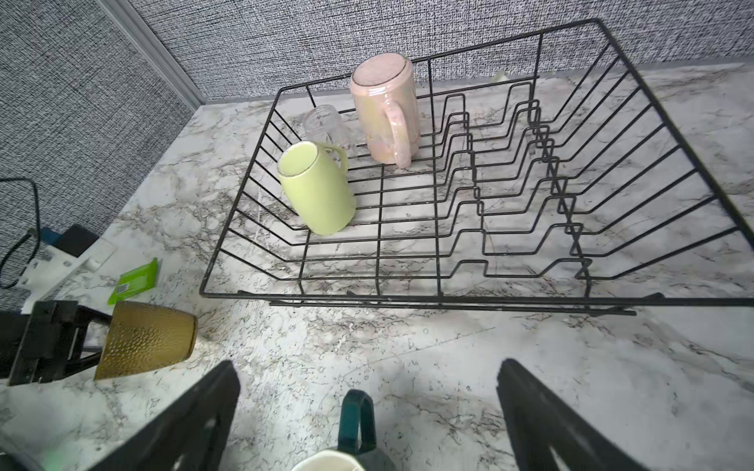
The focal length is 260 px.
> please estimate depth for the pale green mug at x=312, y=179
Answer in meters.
About 0.309 m.
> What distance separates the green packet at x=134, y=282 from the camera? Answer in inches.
About 17.9 in.
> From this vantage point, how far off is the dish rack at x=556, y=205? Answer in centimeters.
About 33.9 cm.
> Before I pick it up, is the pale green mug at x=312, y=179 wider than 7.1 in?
No.
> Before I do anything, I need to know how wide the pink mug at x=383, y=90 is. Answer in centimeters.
About 8.0 cm.
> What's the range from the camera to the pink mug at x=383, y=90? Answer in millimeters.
About 321 mm.
